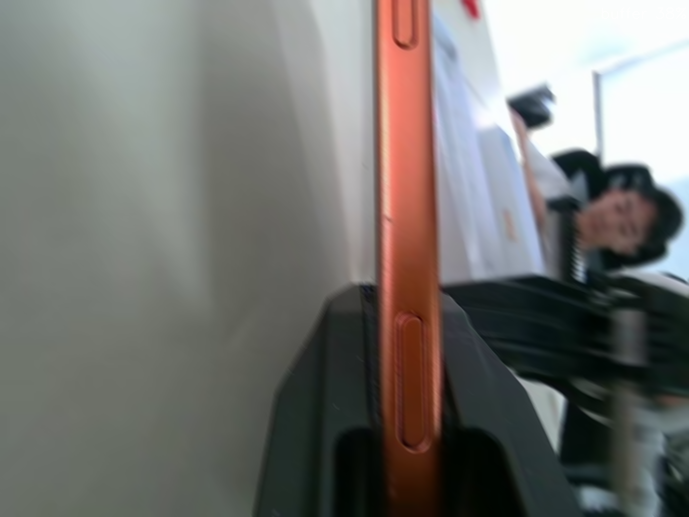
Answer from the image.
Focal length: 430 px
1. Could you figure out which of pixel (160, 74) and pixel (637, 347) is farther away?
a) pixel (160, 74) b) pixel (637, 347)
b)
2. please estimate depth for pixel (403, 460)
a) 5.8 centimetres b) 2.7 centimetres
a)
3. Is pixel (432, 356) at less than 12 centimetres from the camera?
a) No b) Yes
b)
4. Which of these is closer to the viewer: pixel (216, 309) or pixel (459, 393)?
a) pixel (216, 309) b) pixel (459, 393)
b)
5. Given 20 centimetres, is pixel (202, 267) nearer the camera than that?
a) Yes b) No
a)
